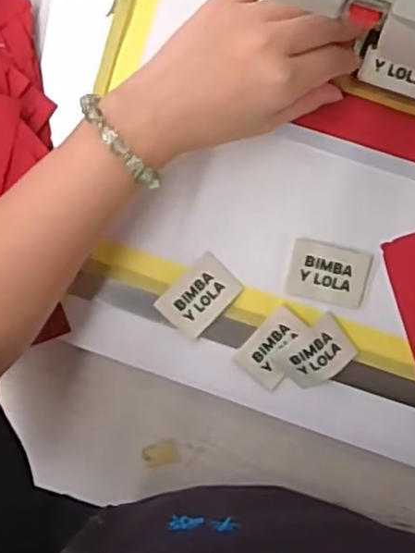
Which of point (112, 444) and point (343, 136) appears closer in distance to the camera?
point (343, 136)

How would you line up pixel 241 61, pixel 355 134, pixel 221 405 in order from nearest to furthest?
pixel 241 61 < pixel 355 134 < pixel 221 405

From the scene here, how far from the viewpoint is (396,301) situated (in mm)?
412

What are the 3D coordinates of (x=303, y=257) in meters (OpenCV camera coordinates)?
(0.062, -0.012, 0.410)

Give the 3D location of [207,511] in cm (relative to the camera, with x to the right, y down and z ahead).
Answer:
(0.0, 13.1, 35.9)

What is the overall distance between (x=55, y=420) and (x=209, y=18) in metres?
0.293

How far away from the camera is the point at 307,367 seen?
412 mm

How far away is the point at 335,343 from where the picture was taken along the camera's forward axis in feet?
1.355

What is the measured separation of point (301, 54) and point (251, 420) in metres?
0.254

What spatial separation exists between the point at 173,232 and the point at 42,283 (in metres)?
0.096

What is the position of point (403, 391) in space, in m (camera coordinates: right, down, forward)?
(0.130, 0.076, 0.419)

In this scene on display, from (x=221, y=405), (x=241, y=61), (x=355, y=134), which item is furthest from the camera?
(x=221, y=405)

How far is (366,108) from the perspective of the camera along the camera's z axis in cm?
38.8

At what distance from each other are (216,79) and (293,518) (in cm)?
25.0

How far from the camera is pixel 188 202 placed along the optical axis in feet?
1.353

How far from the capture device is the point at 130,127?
0.349 metres

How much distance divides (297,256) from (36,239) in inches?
6.42

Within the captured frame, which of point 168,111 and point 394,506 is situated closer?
point 168,111

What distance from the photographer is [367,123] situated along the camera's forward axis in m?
0.389

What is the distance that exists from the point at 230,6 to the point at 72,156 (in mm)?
116

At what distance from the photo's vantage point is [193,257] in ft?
1.362

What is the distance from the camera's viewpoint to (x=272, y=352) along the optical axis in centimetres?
41.9

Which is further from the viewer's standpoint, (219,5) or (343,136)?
(343,136)
